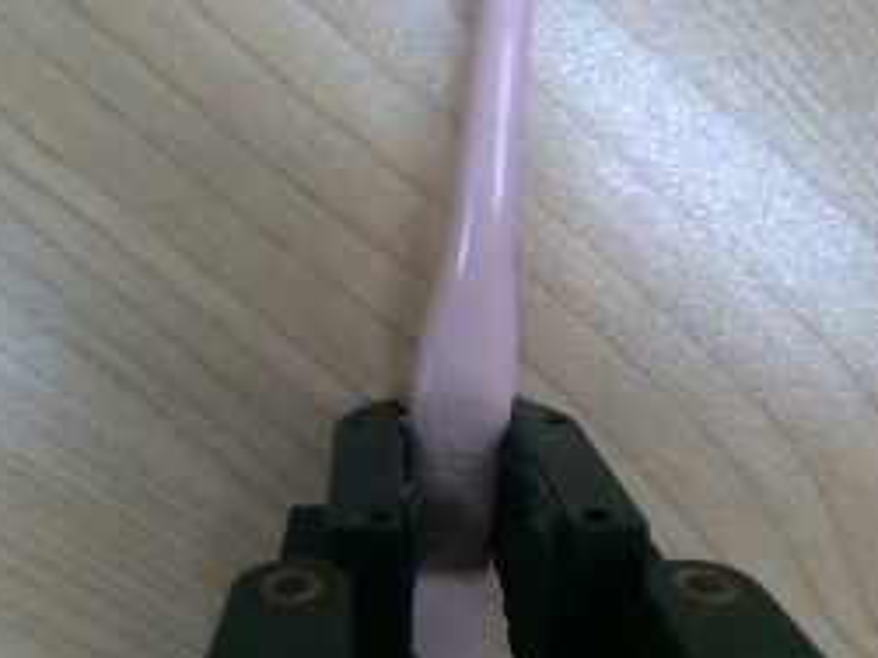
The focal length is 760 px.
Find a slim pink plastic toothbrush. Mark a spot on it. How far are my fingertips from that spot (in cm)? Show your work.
Where the fingertips would meet: at (443, 463), depth ≈ 11.2 cm
Slim pink plastic toothbrush: at (470, 337), depth ≈ 8.5 cm
Ahead = object depth − fingertip depth = 8.5 − 11.2 = -2.7 cm
Right of the fingertips ≈ 0.1 cm
Down from the fingertips ≈ -1.6 cm
Distance = √(ahead² + right² + down²) = √((-2.7)² + 0.1² + (-1.6)²) = 3.1 cm
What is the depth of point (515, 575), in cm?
8.4
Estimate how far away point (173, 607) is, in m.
0.12
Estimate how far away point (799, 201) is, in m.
0.10
